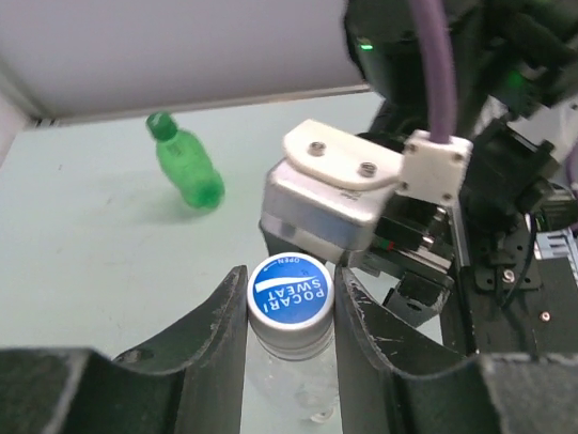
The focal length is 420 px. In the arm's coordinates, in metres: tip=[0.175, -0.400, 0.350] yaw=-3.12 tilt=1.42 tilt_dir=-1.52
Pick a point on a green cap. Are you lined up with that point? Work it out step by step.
Green cap: pixel (160, 123)
Spot straight below the gripper: (293, 277)
Offset right in the image ≈ -0.189 m
Offset up in the image ≈ 0.279 m
Image right, in the arm's axes = (cos(yaw), sin(yaw)) = (cos(-3.12), sin(-3.12)) = (-1.000, -0.022)
Image up, in the arm's axes = (-sin(yaw), cos(yaw)) = (0.022, -1.000)
Move = offset right * image right + offset up * image up = -0.189 * (-1.000, -0.022) + 0.279 * (0.022, -1.000) = (0.195, -0.275) m
New position = tip + move = (0.175, -0.400) + (0.195, -0.275) = (0.370, -0.675) m
Length of the move = sqrt(0.195^2 + (-0.275)^2) = 0.337 m
Lined up (within 0.02 m)? 0.337 >= 0.02, so no
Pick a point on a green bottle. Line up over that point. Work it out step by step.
Green bottle: pixel (184, 159)
Spot straight below the gripper: (293, 277)
Offset right in the image ≈ -0.186 m
Offset up in the image ≈ 0.275 m
Image right, in the arm's axes = (cos(yaw), sin(yaw)) = (cos(-3.12), sin(-3.12)) = (-1.000, -0.022)
Image up, in the arm's axes = (-sin(yaw), cos(yaw)) = (0.022, -1.000)
Move = offset right * image right + offset up * image up = -0.186 * (-1.000, -0.022) + 0.275 * (0.022, -1.000) = (0.192, -0.271) m
New position = tip + move = (0.175, -0.400) + (0.192, -0.271) = (0.367, -0.671) m
Length of the move = sqrt(0.192^2 + (-0.271)^2) = 0.332 m
Lined up before the move (within 0.02 m)? 0.332 >= 0.02, so no
